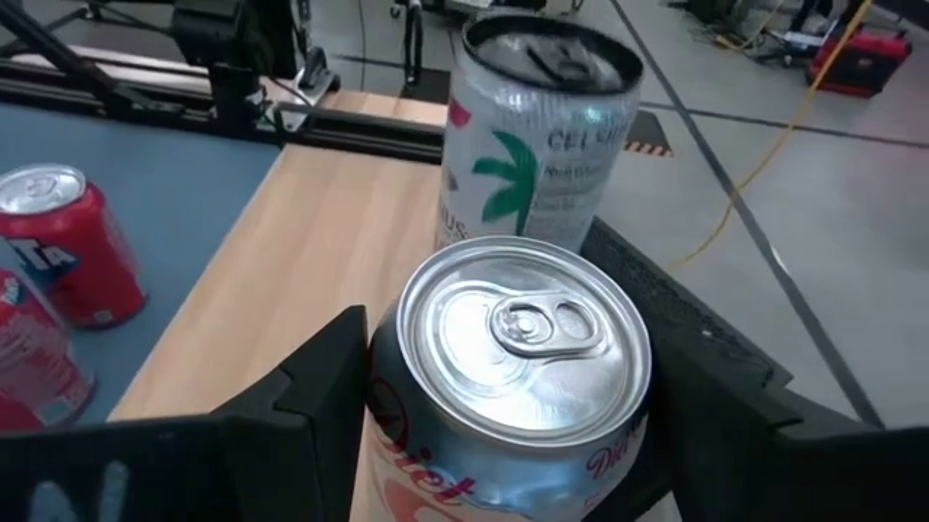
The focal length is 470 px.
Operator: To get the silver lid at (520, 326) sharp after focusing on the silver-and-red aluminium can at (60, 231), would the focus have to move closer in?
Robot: Yes.
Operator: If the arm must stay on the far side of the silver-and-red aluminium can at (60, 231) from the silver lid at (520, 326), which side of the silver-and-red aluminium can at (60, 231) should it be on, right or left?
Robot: Left.
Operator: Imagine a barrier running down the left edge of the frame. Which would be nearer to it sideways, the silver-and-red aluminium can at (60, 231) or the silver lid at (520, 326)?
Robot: The silver-and-red aluminium can.
